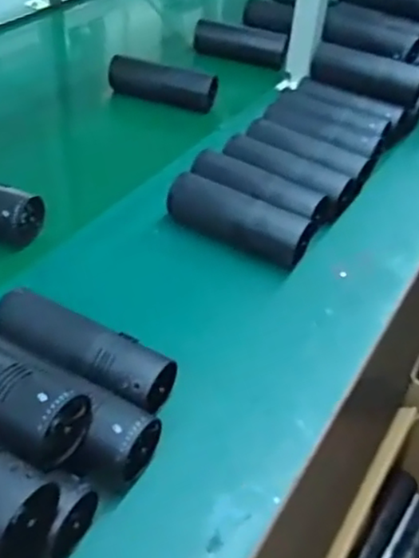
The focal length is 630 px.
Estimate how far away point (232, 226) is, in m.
0.667
